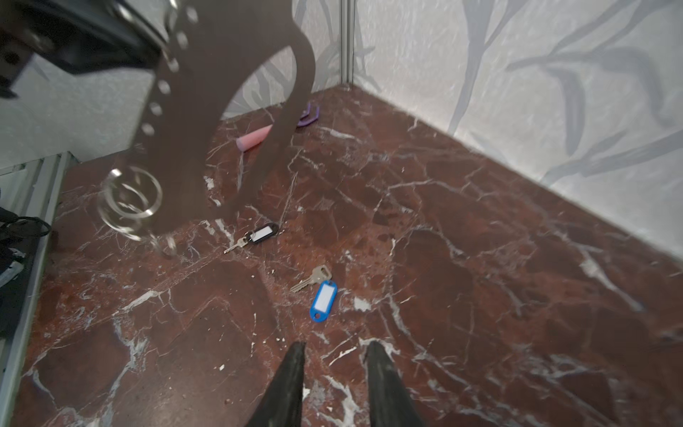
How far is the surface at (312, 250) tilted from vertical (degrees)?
90
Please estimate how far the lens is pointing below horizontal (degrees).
46
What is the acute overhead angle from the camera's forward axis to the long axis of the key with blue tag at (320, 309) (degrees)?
21
